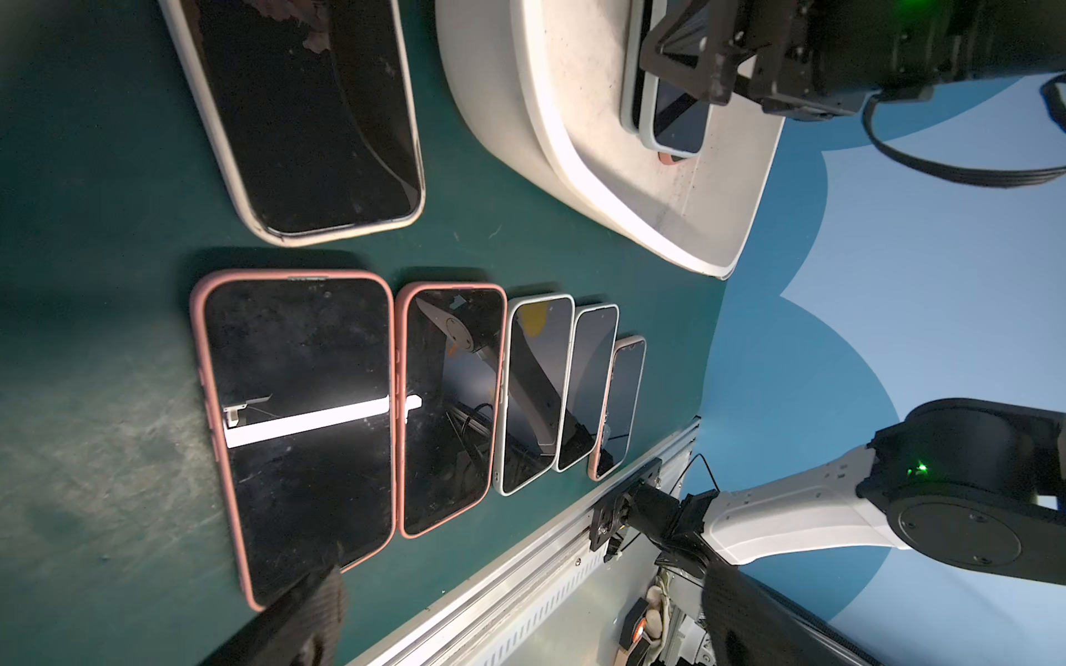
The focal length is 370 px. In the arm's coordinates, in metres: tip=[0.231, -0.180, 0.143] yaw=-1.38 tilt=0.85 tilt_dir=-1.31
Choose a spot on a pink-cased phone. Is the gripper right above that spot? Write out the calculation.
Pink-cased phone: at (250, 273)
Going straight down, the gripper lands at: (322, 403)
Error right in the picture: about -0.013 m
Error up in the picture: about 0.058 m
Picture right, in the arm's axes = (cos(yaw), sin(yaw)) = (cos(-1.38), sin(-1.38)) = (0.190, -0.982)
Picture up, in the arm's axes = (-sin(yaw), cos(yaw)) = (0.982, 0.190)
Move = error right * picture right + error up * picture up = -0.013 * (0.190, -0.982) + 0.058 * (0.982, 0.190) = (0.054, 0.024) m
Goal = tip + move = (0.231, -0.180) + (0.054, 0.024) = (0.285, -0.156) m
Distance to move = sqrt(0.054^2 + 0.024^2) = 0.059 m
Lined up (within 0.02 m)? 0.059 >= 0.02, so no
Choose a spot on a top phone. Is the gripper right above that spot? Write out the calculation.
Top phone: at (297, 77)
Going straight down, the gripper lands at: (322, 403)
Error right in the picture: about 0.016 m (measured parallel to the ground, though from here the point appears left of the landing spot)
Error up in the picture: about 0.118 m
Picture right, in the arm's axes = (cos(yaw), sin(yaw)) = (cos(-1.38), sin(-1.38)) = (0.190, -0.982)
Picture up, in the arm's axes = (-sin(yaw), cos(yaw)) = (0.982, 0.190)
Move = error right * picture right + error up * picture up = 0.016 * (0.190, -0.982) + 0.118 * (0.982, 0.190) = (0.119, 0.007) m
Goal = tip + move = (0.231, -0.180) + (0.119, 0.007) = (0.350, -0.173) m
Distance to move = sqrt(0.119^2 + 0.007^2) = 0.119 m
Lined up (within 0.02 m)? 0.119 >= 0.02, so no
